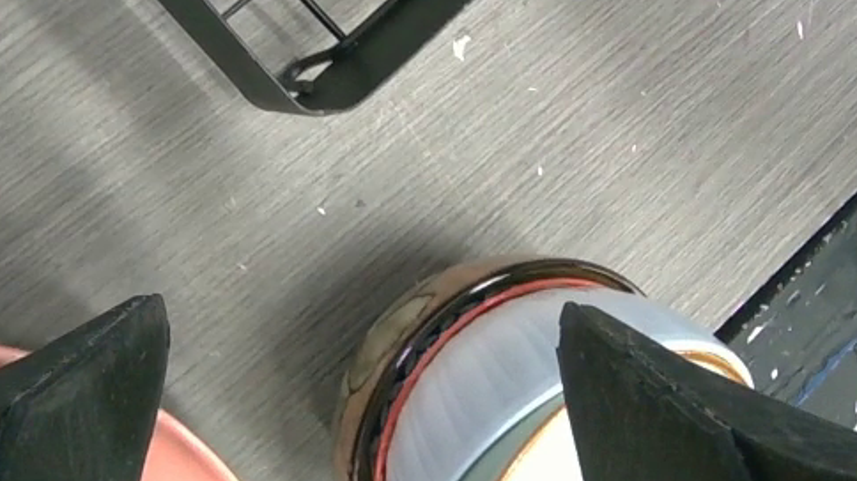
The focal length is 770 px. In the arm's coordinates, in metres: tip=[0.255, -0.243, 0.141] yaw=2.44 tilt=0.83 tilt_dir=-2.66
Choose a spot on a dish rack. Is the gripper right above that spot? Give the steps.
Dish rack: pixel (355, 53)
Spot straight below the gripper: (221, 229)
Offset right in the image ~ 0.035 m
Offset up in the image ~ 0.057 m
Image right, in the arm's axes = (cos(yaw), sin(yaw)) = (cos(2.44), sin(2.44)) = (-0.764, 0.645)
Image up, in the arm's axes = (-sin(yaw), cos(yaw)) = (-0.645, -0.764)
Move = offset right * image right + offset up * image up = 0.035 * (-0.764, 0.645) + 0.057 * (-0.645, -0.764) = (-0.064, -0.021) m
Target = tip + move = (0.255, -0.243) + (-0.064, -0.021) = (0.191, -0.264) m
Length of the move = sqrt((-0.064)**2 + (-0.021)**2) = 0.067 m
Lined up (within 0.02 m)? 0.067 >= 0.02, so no
